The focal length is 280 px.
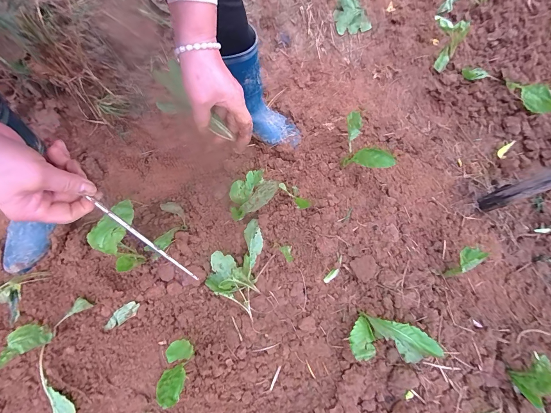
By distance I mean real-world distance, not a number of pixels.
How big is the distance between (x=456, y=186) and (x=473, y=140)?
184 millimetres

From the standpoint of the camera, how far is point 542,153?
79.9 cm

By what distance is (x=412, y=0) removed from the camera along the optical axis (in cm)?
92.3

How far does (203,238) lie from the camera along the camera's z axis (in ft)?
1.916

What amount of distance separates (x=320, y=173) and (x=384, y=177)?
0.187 m

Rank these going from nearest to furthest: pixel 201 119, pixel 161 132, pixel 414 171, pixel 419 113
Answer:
pixel 201 119
pixel 161 132
pixel 414 171
pixel 419 113

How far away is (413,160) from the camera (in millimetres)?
782

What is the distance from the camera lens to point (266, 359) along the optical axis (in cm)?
53.4

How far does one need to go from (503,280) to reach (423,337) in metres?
0.417

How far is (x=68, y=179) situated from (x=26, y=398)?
49.6cm

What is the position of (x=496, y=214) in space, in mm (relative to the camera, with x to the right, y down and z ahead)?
(594, 22, 770)

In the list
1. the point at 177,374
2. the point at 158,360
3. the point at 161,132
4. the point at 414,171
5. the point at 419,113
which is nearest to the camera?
the point at 177,374

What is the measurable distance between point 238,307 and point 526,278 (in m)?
0.774

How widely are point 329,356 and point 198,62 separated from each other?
1.813 feet

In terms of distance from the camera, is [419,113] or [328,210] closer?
[328,210]

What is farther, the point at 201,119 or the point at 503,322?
the point at 503,322

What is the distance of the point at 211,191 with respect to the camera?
2.037 ft

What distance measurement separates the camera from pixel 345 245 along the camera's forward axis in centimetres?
61.2

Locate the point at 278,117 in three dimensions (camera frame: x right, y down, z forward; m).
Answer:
(0.008, -0.228, 0.705)

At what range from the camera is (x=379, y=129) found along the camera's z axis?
2.649 ft

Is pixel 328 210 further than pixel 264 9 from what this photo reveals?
No

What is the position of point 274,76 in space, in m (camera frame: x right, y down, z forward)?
(-0.004, -0.385, 0.814)

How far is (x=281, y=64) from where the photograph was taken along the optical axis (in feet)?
2.666
